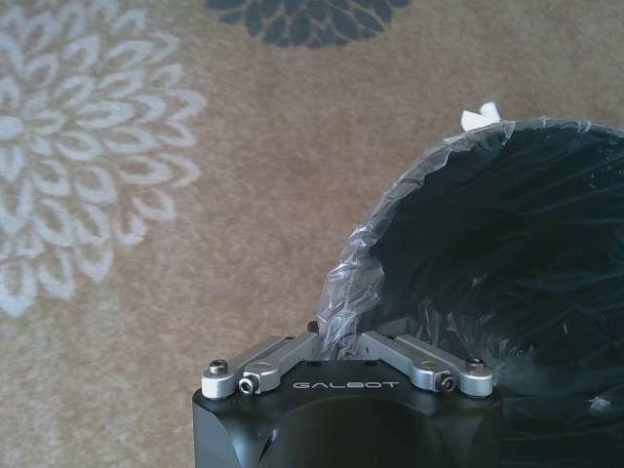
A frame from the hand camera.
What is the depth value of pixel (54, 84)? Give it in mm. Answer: roughly 474 mm
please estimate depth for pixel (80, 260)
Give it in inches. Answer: roughly 16.8 in
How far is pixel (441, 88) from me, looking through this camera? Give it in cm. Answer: roughly 54.4 cm
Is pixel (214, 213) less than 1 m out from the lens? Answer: yes
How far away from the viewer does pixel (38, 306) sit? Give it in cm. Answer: roughly 41.1 cm
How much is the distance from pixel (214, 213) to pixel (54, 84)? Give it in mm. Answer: roughly 260 mm
